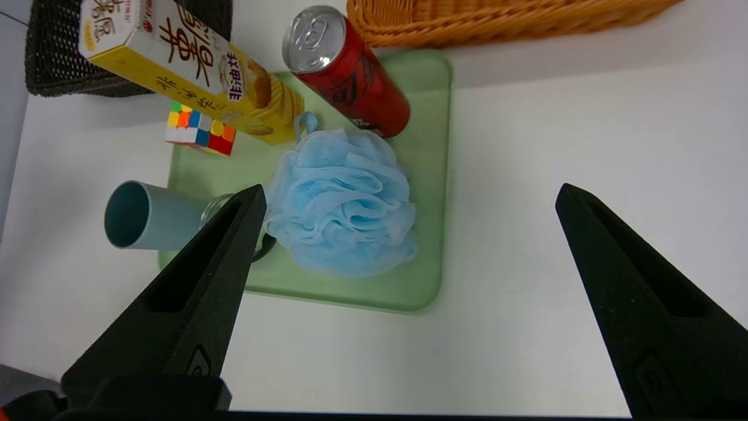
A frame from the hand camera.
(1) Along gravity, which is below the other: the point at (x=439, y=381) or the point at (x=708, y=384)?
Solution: point at (x=439, y=381)
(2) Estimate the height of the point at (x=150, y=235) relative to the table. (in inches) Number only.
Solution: 3.9
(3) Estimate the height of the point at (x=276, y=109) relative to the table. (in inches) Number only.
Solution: 2.3
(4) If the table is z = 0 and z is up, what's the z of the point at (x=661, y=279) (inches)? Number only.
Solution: 10.2
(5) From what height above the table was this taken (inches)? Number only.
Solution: 14.4
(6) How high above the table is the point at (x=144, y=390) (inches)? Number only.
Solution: 12.5
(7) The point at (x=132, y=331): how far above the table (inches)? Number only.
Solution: 12.3
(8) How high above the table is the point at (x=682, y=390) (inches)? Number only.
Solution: 10.8
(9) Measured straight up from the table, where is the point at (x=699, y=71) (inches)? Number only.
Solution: 0.0
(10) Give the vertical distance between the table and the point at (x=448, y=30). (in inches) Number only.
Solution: 3.6
